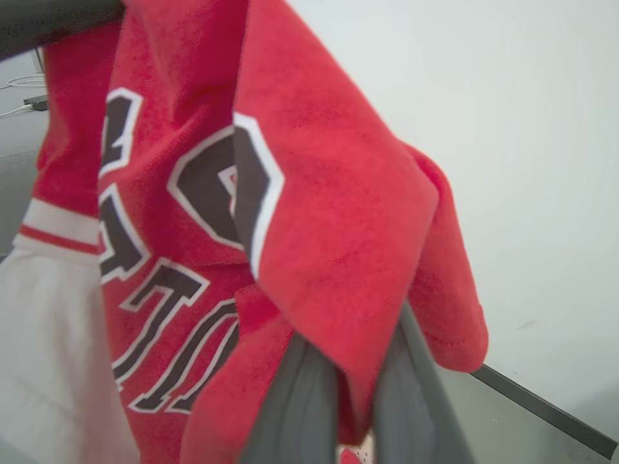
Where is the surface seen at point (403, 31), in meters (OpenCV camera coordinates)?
(0.156, -0.335, 0.511)

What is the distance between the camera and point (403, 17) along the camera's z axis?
0.50 m

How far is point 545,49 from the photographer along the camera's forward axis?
378 mm

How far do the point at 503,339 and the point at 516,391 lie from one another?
10.9 centimetres

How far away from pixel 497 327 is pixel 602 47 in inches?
17.73

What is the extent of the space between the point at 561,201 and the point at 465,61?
0.822ft

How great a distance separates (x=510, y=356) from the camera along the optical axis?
548 millimetres

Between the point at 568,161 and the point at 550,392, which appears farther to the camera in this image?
the point at 550,392

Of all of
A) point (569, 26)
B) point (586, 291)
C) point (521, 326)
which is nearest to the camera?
point (569, 26)

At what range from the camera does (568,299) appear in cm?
44.8

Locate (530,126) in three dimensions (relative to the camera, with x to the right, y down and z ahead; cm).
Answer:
(31.3, -15.0, 41.9)

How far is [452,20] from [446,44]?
0.105 ft

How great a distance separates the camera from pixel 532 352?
0.52 m

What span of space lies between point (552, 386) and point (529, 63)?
0.52 m

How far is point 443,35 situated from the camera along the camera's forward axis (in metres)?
0.47

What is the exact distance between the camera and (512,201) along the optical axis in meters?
0.47

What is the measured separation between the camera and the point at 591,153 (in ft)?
1.23

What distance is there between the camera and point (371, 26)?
55.1cm

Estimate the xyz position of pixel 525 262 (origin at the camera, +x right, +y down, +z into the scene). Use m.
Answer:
(0.347, 0.049, 0.479)

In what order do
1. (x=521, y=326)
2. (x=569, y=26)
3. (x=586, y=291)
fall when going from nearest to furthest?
(x=569, y=26)
(x=586, y=291)
(x=521, y=326)

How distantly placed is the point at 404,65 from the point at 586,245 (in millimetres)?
399

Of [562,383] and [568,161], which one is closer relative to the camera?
[568,161]
